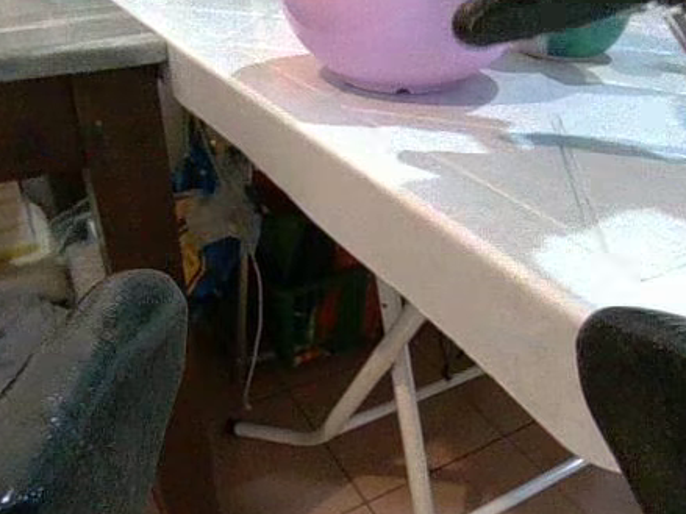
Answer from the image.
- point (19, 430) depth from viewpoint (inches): 2.4
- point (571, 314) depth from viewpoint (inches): 6.9
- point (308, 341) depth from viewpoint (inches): 44.2
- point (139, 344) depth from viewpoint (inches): 3.1
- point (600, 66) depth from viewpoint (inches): 15.7
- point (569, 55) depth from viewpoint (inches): 16.4
